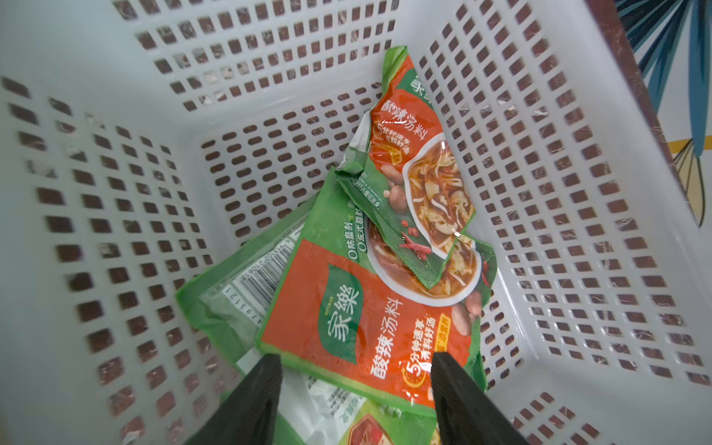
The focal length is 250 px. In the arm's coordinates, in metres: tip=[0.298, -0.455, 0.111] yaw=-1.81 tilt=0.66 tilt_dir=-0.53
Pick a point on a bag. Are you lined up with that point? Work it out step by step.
Bag: pixel (357, 325)
Spot straight below the gripper: (337, 330)
Gap right in the picture ≈ 0.012 m
Gap up in the picture ≈ 0.001 m
Picture right, in the arm's axes = (cos(yaw), sin(yaw)) = (cos(-1.81), sin(-1.81)) = (-0.237, -0.972)
Picture up, in the arm's axes = (-sin(yaw), cos(yaw)) = (0.972, -0.237)
Move = gap right × picture right + gap up × picture up = 0.012 × (-0.237, -0.972) + 0.001 × (0.972, -0.237) = (-0.002, -0.012) m
New position = tip + move = (0.298, -0.455) + (-0.002, -0.012) = (0.296, -0.467) m
Length of the move = √((-0.002)² + (-0.012)²) = 0.012 m
Lined up (within 0.02 m)? 0.012 < 0.02, so yes
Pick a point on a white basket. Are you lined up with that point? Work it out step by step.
White basket: pixel (597, 348)
Spot straight below the gripper: (337, 330)
Gap right in the picture ≈ 0.177 m
Gap up in the picture ≈ -0.020 m
Picture right, in the arm's axes = (cos(yaw), sin(yaw)) = (cos(-1.81), sin(-1.81)) = (-0.237, -0.972)
Picture up, in the arm's axes = (-sin(yaw), cos(yaw)) = (0.972, -0.237)
Move = gap right × picture right + gap up × picture up = 0.177 × (-0.237, -0.972) + (-0.020) × (0.972, -0.237) = (-0.061, -0.167) m
New position = tip + move = (0.298, -0.455) + (-0.061, -0.167) = (0.237, -0.622) m
Length of the move = √((-0.061)² + (-0.167)²) = 0.178 m
Lined up (within 0.02 m)? 0.178 ≥ 0.02, so no
